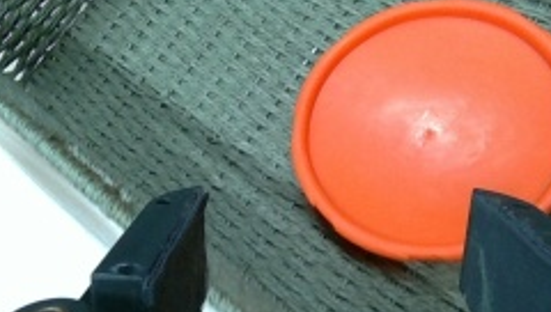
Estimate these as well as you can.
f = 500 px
[request] So how far away from us is the plate located at (441,122) in this picture? Answer in a sentence.
[reply] From the viewpoint of this photo, the plate located at (441,122) is 0.27 m away.
